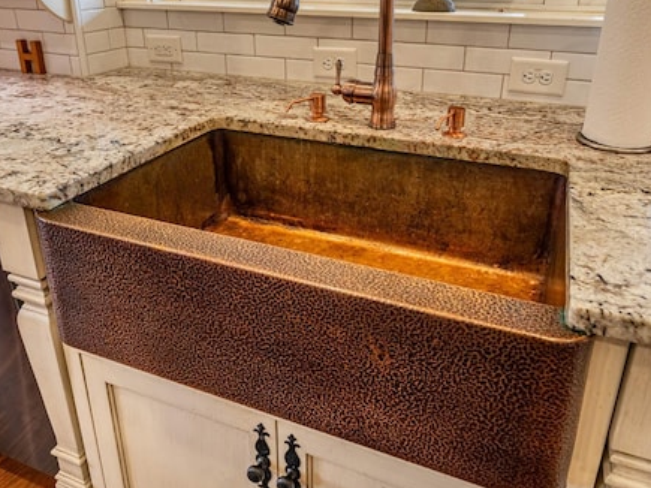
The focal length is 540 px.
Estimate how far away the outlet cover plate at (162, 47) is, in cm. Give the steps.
Edge pixels: (146, 46), (181, 46)
Actual span ≈ 10.7 cm
Span in the image = 181 − 146 = 35 px
Depth = focal length × actual span ÷ span in the image = 540 × 10.7 ÷ 35 = 165.1 cm
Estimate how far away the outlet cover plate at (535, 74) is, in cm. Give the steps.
Edge pixels: (509, 74), (566, 79)
Actual span ≈ 13.1 cm
Span in the image = √((566 − 509)² + (79 − 74)²) = 57 px
Depth = focal length × actual span ÷ span in the image = 540 × 13.1 ÷ 57 = 124.1 cm
